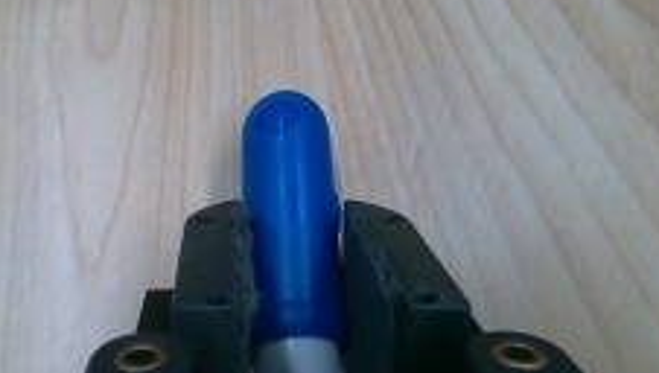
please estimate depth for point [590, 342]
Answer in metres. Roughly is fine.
0.12 m

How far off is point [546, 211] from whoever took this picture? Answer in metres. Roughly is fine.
0.13 m

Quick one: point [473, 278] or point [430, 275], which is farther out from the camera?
Point [473, 278]

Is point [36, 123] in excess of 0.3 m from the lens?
No

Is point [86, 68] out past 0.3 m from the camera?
No

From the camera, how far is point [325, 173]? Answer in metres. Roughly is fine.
0.10 m

